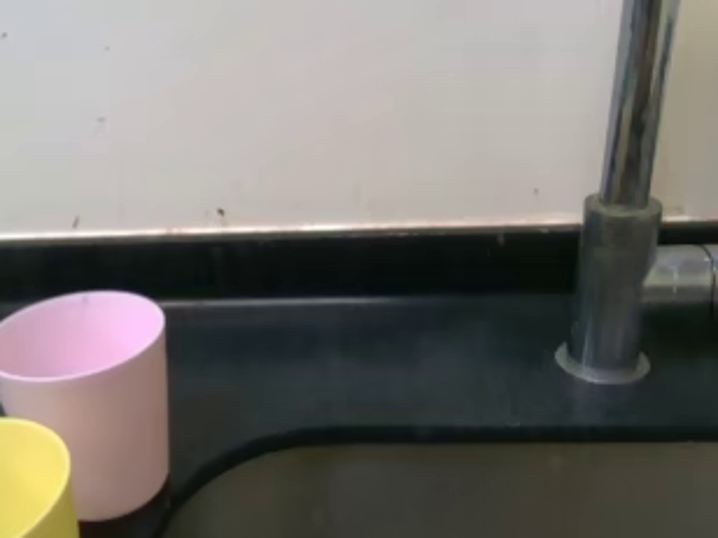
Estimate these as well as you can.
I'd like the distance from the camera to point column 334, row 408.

~38.8 cm

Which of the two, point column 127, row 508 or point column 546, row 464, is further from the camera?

point column 546, row 464

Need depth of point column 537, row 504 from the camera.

~38.8 cm

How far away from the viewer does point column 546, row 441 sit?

~37.5 cm

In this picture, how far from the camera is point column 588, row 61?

~45.8 cm

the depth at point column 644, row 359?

~42.0 cm

